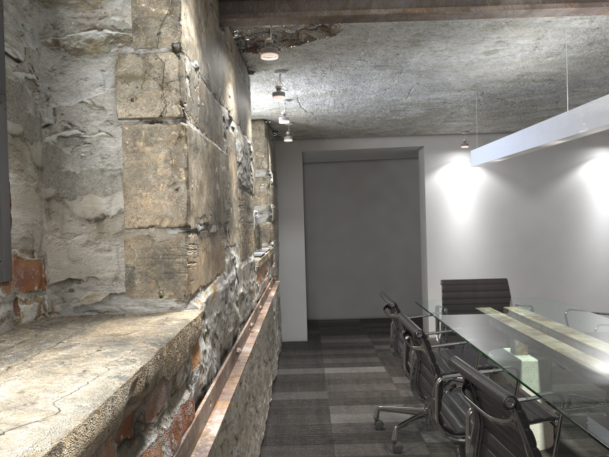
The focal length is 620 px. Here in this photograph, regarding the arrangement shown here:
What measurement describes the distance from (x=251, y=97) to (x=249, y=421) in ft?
7.46

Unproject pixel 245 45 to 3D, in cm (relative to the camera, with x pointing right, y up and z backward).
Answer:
(-29, 91, -310)

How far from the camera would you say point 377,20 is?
7.90ft

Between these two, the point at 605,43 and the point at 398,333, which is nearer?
the point at 605,43

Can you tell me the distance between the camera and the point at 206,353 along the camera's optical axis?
68.1 inches

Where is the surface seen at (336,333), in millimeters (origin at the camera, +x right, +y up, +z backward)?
(357, -1181, -7041)

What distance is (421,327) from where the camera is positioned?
725cm

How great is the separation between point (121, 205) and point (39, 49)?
438 millimetres

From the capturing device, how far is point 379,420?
3.83 m

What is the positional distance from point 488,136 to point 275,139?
225 cm

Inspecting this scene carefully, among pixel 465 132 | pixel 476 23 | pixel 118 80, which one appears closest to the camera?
pixel 118 80

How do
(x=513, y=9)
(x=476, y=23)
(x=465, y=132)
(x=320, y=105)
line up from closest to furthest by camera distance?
1. (x=513, y=9)
2. (x=476, y=23)
3. (x=320, y=105)
4. (x=465, y=132)

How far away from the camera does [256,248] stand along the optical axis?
4593 millimetres

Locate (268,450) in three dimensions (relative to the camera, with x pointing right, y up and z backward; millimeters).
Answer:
(-203, -1252, -3529)

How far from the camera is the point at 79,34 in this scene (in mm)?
1577

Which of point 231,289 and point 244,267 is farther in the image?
point 244,267

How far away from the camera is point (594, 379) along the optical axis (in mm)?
2196

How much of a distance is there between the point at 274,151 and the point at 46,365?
542 centimetres

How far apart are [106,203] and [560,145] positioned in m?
6.02

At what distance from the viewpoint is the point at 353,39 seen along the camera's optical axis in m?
2.97

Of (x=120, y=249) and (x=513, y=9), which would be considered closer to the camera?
(x=120, y=249)

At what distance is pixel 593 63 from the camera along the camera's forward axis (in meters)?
3.60

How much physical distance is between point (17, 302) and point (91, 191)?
1.06 ft
